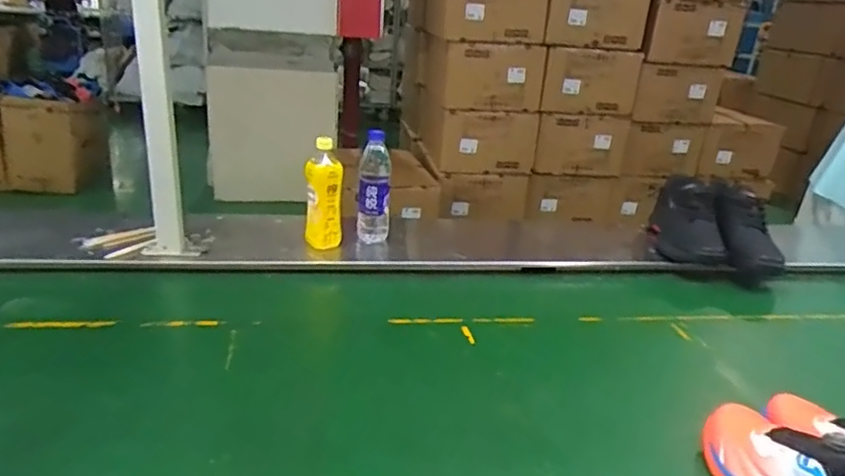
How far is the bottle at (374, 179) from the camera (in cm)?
124.5
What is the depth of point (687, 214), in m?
1.28
